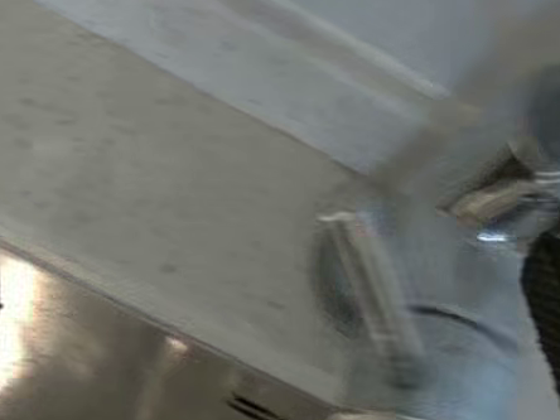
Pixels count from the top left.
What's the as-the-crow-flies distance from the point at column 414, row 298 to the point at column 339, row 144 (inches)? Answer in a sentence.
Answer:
The 3D distance between the point at column 414, row 298 and the point at column 339, row 144 comes to 4.4 in.
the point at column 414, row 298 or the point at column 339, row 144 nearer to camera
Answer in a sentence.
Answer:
Comparing the point at column 414, row 298 and the point at column 339, row 144, the smaller distance from the camera belongs to the point at column 414, row 298.
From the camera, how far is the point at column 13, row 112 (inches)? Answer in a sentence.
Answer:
The z-distance from the camera to the point at column 13, row 112 is 11.5 in.
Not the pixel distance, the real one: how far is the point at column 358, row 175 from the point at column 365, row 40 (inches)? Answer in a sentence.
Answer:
The Euclidean distance from the point at column 358, row 175 to the point at column 365, row 40 measures 2.5 in.
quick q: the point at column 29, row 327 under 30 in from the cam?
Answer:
Yep.
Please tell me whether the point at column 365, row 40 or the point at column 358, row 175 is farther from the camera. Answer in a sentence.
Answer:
Comparing how far the point at column 365, row 40 and the point at column 358, row 175 are from the camera, the farther is the point at column 358, row 175.
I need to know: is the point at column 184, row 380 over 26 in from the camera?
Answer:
Nope.
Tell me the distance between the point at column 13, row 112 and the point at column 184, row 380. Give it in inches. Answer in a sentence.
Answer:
The actual distance between the point at column 13, row 112 and the point at column 184, row 380 is close to 4.8 in.
